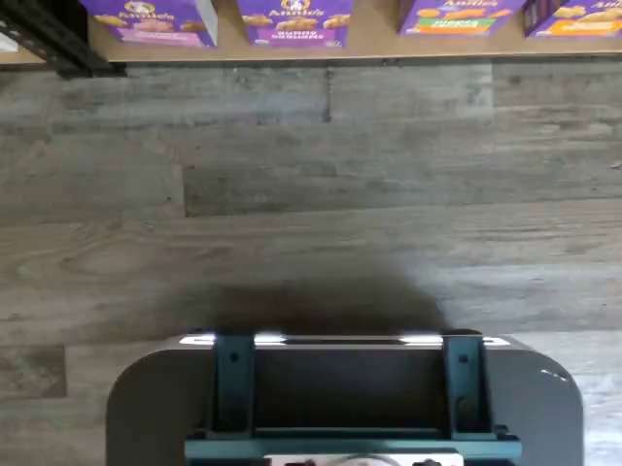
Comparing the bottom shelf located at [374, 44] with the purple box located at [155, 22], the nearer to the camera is the purple box.
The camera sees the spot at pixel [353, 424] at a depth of 0.621 metres.
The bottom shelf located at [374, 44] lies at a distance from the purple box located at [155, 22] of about 0.318 metres.
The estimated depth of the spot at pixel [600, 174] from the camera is 0.956 metres.
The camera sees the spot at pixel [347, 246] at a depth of 0.948 metres.
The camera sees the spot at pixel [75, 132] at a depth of 0.942 metres.
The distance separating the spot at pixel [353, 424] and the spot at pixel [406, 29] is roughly 0.553 metres.
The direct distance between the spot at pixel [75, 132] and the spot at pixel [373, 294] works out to 0.545 metres.
